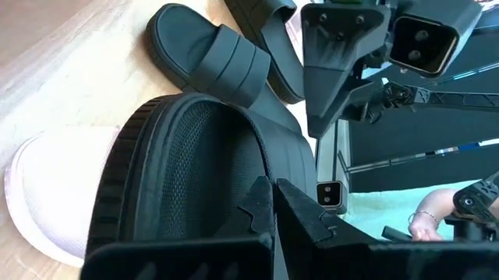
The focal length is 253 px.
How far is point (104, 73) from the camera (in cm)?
20.5
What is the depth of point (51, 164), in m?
0.164
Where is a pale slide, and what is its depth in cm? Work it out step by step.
Position in the image: (47, 187)
Edge pixels: (34, 247), (70, 126)
Span in pixels = sqrt((70 - 34)^2 + (247 - 126)^2) = 126 px
Actual span: about 7.9 cm
Depth = focal length * actual span / span in pixels = 253 * 7.9 / 126 = 15.9 cm
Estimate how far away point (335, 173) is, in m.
2.567
